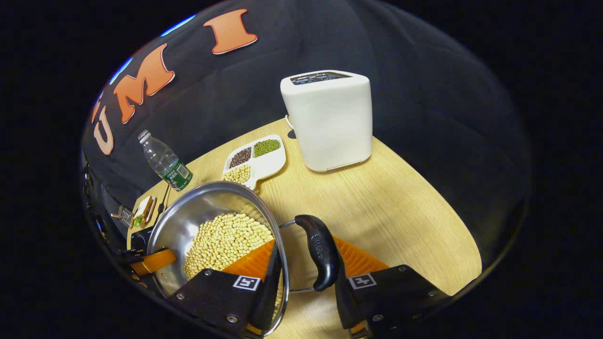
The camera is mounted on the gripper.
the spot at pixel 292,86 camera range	15.3 cm
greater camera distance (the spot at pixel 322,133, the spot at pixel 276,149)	the spot at pixel 276,149
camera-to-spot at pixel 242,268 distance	7.8 cm
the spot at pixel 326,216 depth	18.2 cm
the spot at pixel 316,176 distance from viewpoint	23.8 cm
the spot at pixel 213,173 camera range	34.0 cm
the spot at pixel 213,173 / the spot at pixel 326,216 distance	30.6 cm
